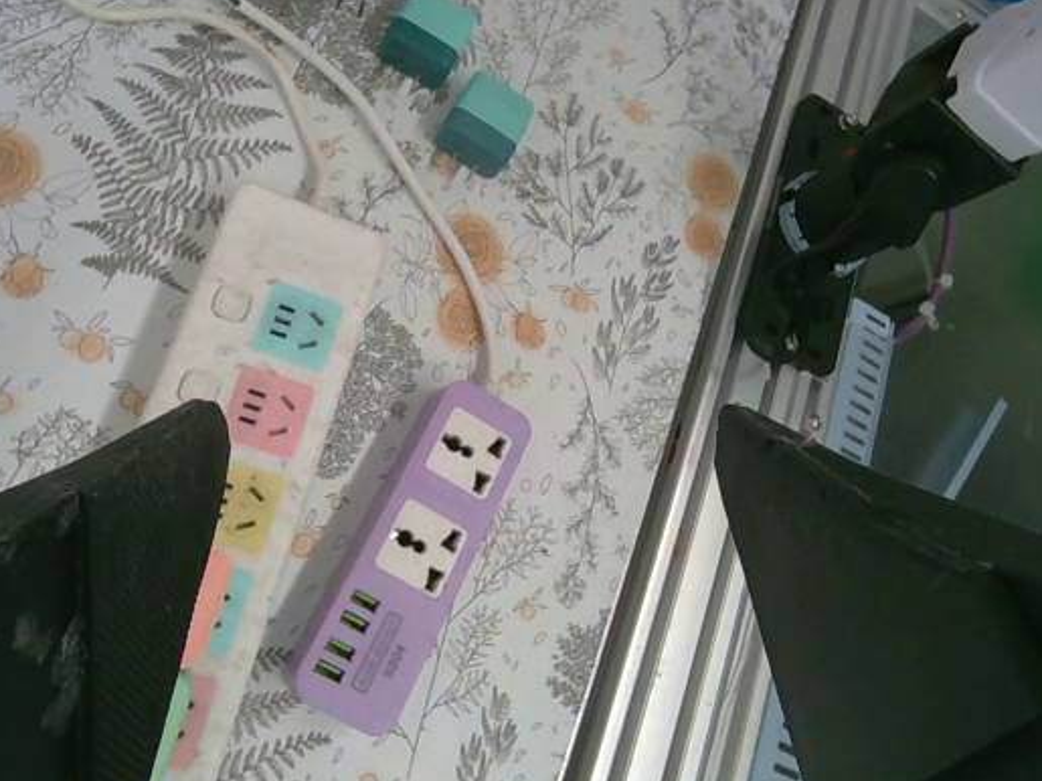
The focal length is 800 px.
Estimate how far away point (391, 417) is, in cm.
40.1
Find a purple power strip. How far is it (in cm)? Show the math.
Location: (369, 642)
Opposite edges: (332, 713), (491, 395)
Apparent span = √((491 - 332)² + (713 - 395)²) = 356 px
True span ≈ 15.6 cm
Depth = focal length × true span / apparent span = 800 × 15.6 / 356 = 35.1 cm
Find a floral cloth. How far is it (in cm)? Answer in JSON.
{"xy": [31, 160], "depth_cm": 37.4}
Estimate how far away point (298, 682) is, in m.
0.33
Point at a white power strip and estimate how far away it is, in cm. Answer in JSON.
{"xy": [270, 332], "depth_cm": 36.1}
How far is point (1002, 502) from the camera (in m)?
0.53
